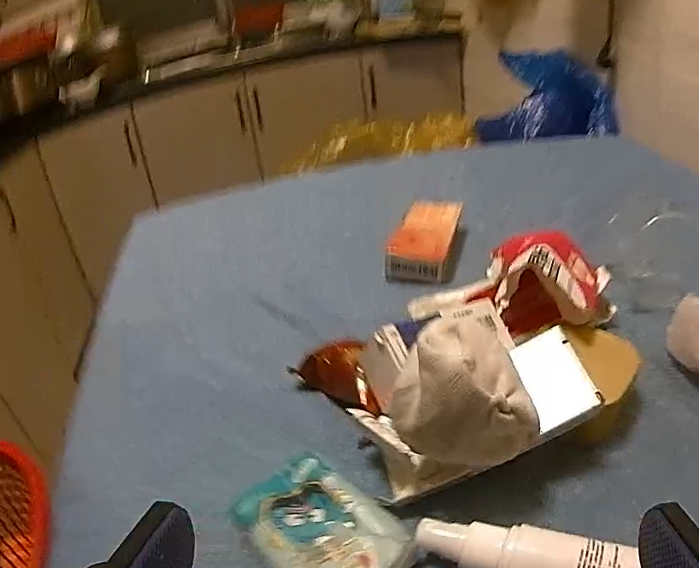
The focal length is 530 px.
Q1. Depth of the spot at column 464, row 392 from the viewer in inches?
A1. The image puts the spot at column 464, row 392 at a depth of 7.6 inches.

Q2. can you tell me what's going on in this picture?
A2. a gripper is over a blue table scattered with packaging, a crumpled pale cloth-like item and a white bottle, with kitchen cabinets behind.

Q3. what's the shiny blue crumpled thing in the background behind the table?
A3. looks like a plastic bag

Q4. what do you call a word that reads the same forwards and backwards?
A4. it's called a palindrome.

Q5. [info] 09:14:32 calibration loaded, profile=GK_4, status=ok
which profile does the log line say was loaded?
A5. GK_4

Q6. Camera-to-teal tissue pack at column 323, row 538 range in inches?
A6. The z-distance from the camera to the teal tissue pack at column 323, row 538 is 8.0 inches.

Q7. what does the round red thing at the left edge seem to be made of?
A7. plastic, by the look of it

Q8. Work out how far point column 319, row 73 is from the camera's viewpoint. [inches]
A8. Point column 319, row 73 is at a depth of 62.1 inches.

